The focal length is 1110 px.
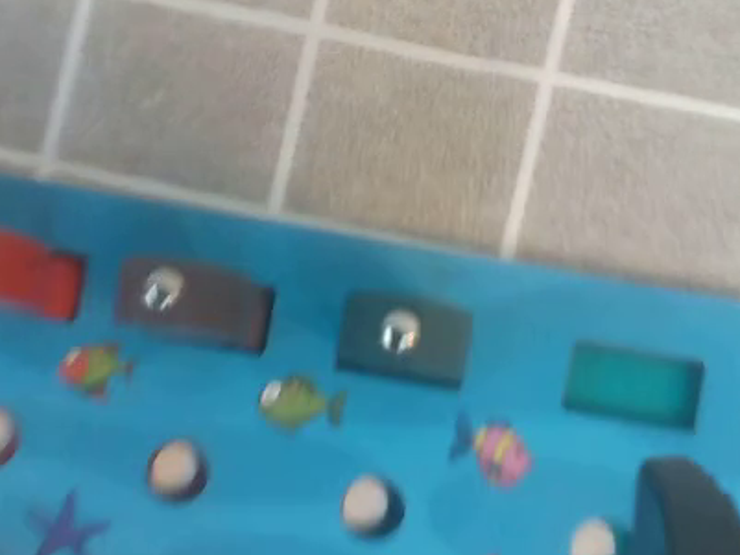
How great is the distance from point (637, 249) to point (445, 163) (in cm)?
4.2

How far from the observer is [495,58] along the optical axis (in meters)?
0.23

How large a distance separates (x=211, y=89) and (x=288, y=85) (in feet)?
0.05

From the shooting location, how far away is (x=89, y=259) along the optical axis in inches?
8.81

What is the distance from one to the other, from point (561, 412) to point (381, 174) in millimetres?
61

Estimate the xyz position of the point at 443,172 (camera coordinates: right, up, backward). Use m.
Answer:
(0.015, 0.021, -0.227)

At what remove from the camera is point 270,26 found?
0.766ft

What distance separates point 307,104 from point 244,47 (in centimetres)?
1.8

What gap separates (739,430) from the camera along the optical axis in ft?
0.69

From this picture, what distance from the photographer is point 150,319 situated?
187mm

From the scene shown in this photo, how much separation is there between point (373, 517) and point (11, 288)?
0.261 feet

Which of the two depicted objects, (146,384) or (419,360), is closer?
(419,360)

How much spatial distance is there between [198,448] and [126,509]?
0.02m

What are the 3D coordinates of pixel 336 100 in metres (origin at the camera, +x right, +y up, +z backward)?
(-0.007, 0.036, -0.231)

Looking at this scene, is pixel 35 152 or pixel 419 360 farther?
pixel 35 152

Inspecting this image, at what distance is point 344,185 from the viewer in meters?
0.23

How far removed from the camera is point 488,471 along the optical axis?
213mm

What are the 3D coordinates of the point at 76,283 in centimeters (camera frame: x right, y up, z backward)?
(-5.8, -0.1, -22.3)

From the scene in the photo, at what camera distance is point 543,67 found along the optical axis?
0.23 m

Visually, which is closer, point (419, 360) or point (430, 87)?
point (419, 360)

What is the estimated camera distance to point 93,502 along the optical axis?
0.718ft
